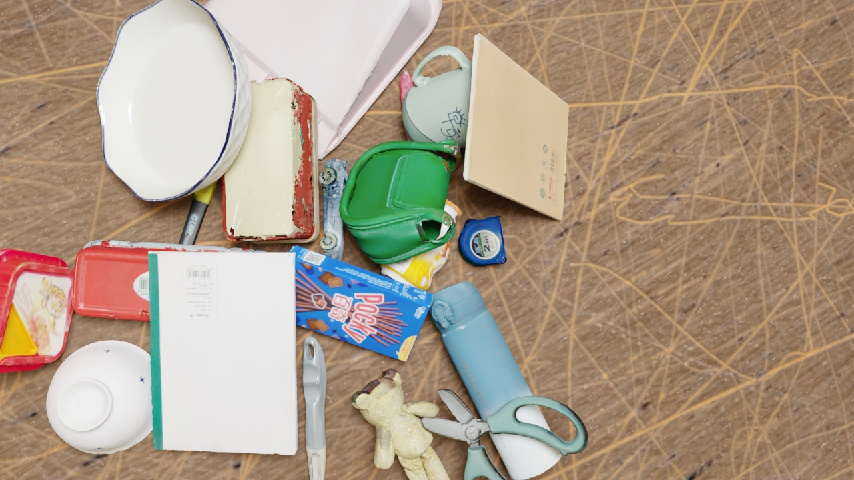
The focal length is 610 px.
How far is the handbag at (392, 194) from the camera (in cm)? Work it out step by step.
Endpoints: (399, 141), (399, 262)
Actual span ≈ 12.7 cm
Span in pixels = 262 - 141 = 121 px
Distance from the camera = focal length · actual span / span in pixels = 610 · 12.7 / 121 = 64.0 cm
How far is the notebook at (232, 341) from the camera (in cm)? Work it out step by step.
Endpoints: (223, 251), (223, 453)
Actual span ≈ 20.6 cm
Span in pixels = 453 - 251 = 202 px
Distance from the camera = focal length · actual span / span in pixels = 610 · 20.6 / 202 = 62.2 cm
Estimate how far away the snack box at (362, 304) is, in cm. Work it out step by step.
Endpoints: (290, 250), (432, 300)
Actual span ≈ 16.2 cm
Span in pixels = √((432 - 290)² + (300 - 250)²) = 151 px
Distance from the camera = focal length · actual span / span in pixels = 610 · 16.2 / 151 = 65.4 cm
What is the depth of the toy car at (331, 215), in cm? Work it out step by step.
Endpoints: (335, 159), (329, 256)
Actual span ≈ 10.8 cm
Span in pixels = √((335 - 329)² + (256 - 159)²) = 97 px
Distance from the camera = focal length · actual span / span in pixels = 610 · 10.8 / 97 = 67.9 cm
